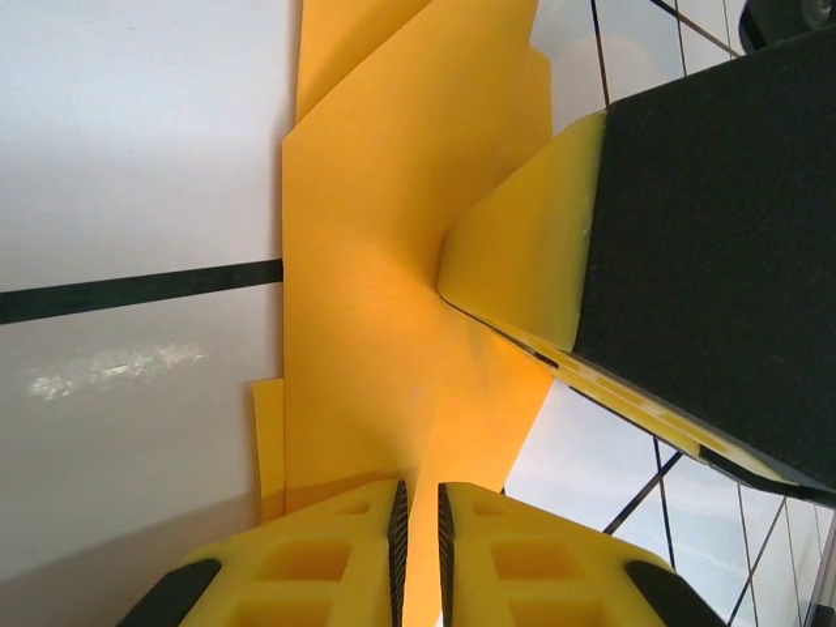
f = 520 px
<question>Which way, up or down in its own camera frame, should the end effector shift to point directly at the paper at pixel 379,261?</question>
<answer>Up.</answer>
<question>How far apart sideways are the gripper tips and the paper at pixel 379,261, and in what direction? A rough figure will do.</question>
<answer>9 millimetres to the left.</answer>
<question>Along the line the hand is pointing, how far ahead of the fingertips does the paper at pixel 379,261 lie? A rough figure will do.</question>
<answer>32 millimetres.</answer>
